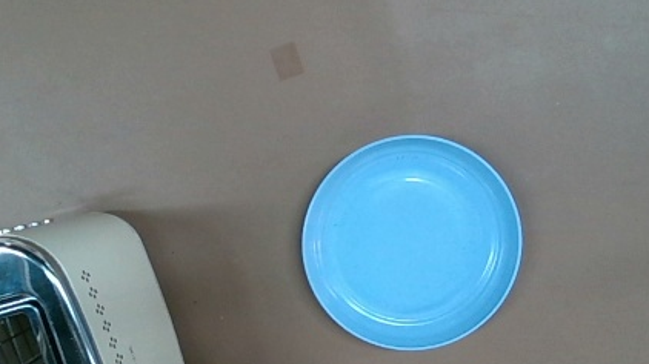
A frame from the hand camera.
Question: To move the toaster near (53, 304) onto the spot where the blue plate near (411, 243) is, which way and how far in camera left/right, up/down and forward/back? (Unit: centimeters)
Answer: 26.7 centimeters to the right; 4.2 centimeters up; 16.0 centimeters forward

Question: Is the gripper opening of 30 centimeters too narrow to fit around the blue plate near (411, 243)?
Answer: No

